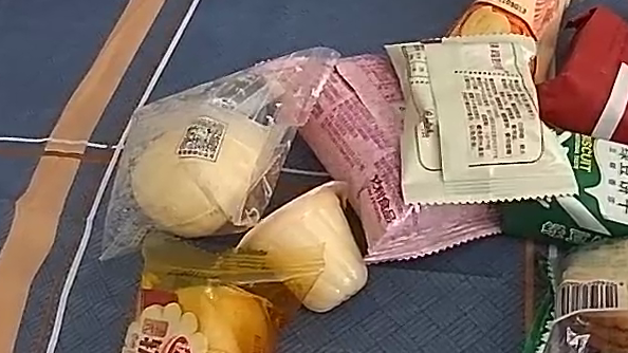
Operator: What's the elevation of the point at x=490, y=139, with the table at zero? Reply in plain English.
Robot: The point at x=490, y=139 is 1.6 inches above the table.
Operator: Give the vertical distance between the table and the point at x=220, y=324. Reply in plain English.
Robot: Relative to the table, the height of the point at x=220, y=324 is 1.5 inches.
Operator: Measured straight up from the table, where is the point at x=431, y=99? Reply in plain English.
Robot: The point at x=431, y=99 is 1.7 inches above the table.
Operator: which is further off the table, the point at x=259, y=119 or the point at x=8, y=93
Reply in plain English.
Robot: The one that's higher is the point at x=259, y=119.
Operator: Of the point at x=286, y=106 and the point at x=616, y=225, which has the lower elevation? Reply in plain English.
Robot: Of the point at x=286, y=106 and the point at x=616, y=225, the point at x=616, y=225 is lower.
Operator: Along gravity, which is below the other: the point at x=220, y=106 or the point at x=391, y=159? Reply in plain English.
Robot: The one that's lower is the point at x=391, y=159.
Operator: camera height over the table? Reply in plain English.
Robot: The camera is 8.9 inches above the table.
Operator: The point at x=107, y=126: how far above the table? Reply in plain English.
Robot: The point at x=107, y=126 is 0.0 inches above the table.
